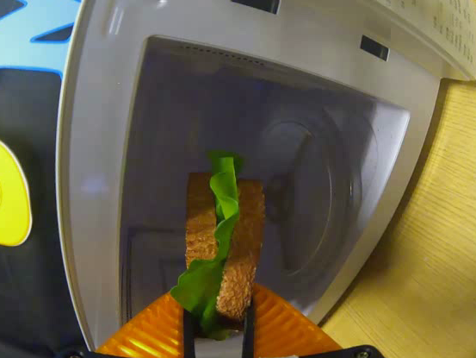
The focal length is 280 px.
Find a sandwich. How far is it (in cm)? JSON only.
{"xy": [225, 201], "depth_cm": 12.6}
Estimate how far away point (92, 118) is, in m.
0.098
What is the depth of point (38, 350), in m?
0.564
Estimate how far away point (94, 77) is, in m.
0.092
